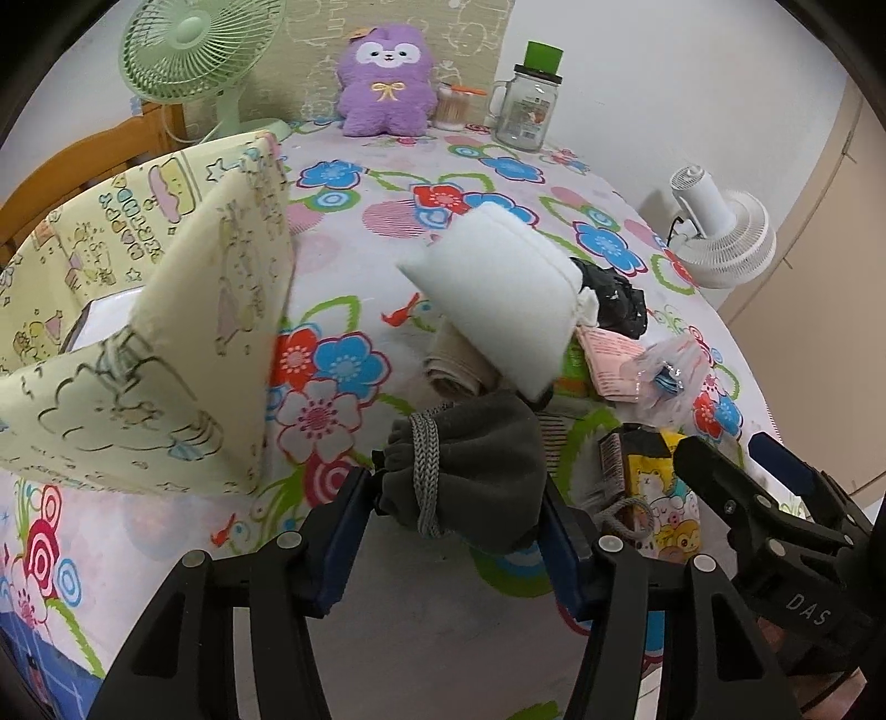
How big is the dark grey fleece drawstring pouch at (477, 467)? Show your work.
True size ≈ 5.1 cm
Edge pixels: (384, 451), (547, 479)
Size in the image = sqrt((547 - 384)^2 + (479 - 451)^2) = 165 px
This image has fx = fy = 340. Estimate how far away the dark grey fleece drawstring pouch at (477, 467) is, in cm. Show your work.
Depth = focal length * true size / size in the image = 340 * 5.1 / 165 = 10.5 cm
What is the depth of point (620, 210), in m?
0.36
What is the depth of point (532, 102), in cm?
35.2
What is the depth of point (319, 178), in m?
0.28
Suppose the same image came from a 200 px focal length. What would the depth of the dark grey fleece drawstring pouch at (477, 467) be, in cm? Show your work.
Depth = focal length * true size / size in the image = 200 * 5.1 / 165 = 6.2 cm
